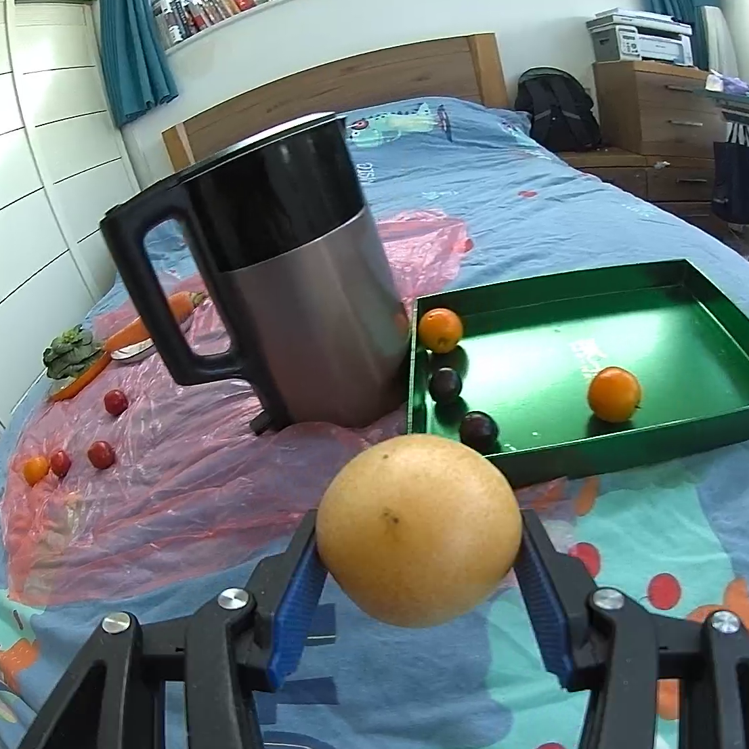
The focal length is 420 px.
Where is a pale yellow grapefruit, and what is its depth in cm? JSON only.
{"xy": [420, 536], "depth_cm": 8.5}
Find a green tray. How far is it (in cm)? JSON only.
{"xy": [736, 422], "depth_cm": 21.6}
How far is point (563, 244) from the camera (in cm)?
49.7
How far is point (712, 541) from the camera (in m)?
0.19
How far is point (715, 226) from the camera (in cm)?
141.8
